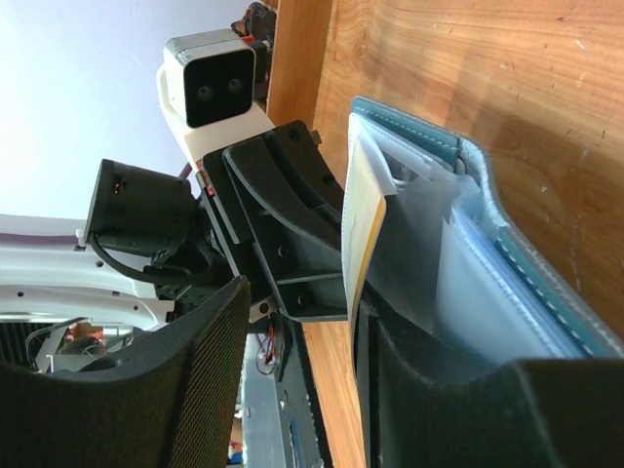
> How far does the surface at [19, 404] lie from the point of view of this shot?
3.7 centimeters
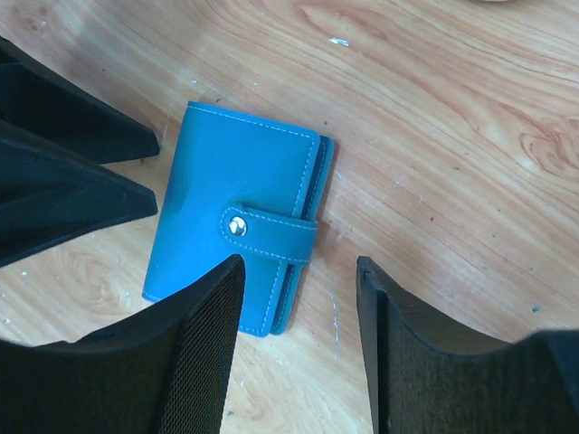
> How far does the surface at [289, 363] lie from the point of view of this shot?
20.5 centimeters
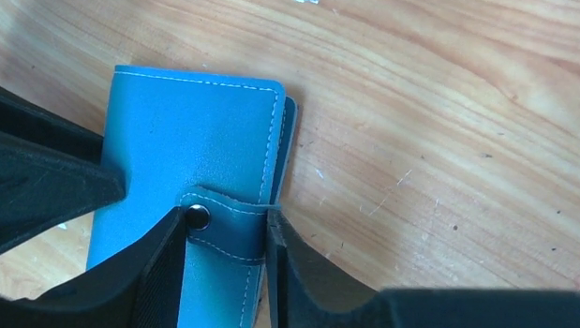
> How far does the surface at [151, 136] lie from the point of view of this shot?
15.3 centimeters
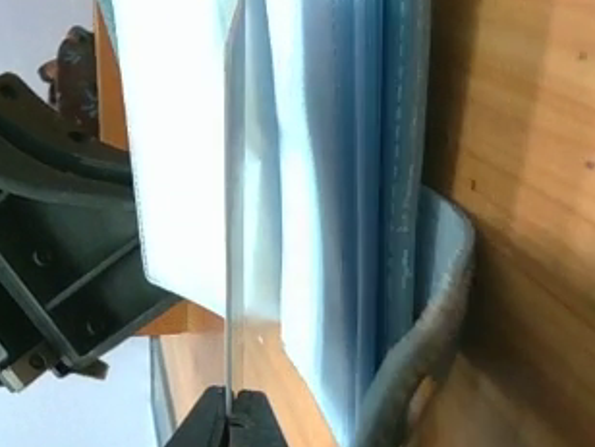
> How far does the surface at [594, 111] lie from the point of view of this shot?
9.3 centimeters
